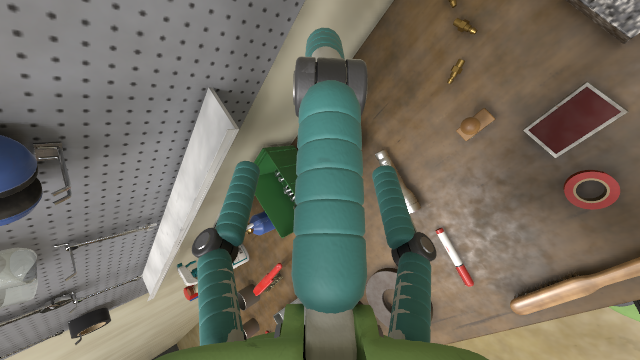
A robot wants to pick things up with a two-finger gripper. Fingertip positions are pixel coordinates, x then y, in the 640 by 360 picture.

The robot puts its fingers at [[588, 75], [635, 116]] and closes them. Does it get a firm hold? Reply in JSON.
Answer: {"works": false, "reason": "slips"}

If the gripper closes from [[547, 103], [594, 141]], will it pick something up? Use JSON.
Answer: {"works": true}

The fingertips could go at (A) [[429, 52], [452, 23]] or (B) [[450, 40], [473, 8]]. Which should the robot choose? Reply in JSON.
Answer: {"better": "B", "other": "finger_hits_object"}

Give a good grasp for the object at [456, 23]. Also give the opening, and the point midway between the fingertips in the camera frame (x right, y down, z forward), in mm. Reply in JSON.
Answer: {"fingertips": [[457, 38], [473, 13]], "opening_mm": 43, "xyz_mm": [274, -290, 486]}

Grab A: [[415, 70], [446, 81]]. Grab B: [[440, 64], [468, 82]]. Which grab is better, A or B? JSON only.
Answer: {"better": "B", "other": "misses"}

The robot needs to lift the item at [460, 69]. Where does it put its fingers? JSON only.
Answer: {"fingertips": [[445, 68], [466, 75]]}

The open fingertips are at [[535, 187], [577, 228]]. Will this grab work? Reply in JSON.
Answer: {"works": false, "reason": "misses"}

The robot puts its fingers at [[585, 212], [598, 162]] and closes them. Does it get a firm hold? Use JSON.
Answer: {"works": true}

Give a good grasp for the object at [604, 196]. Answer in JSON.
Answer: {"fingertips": [[558, 198], [626, 175]]}

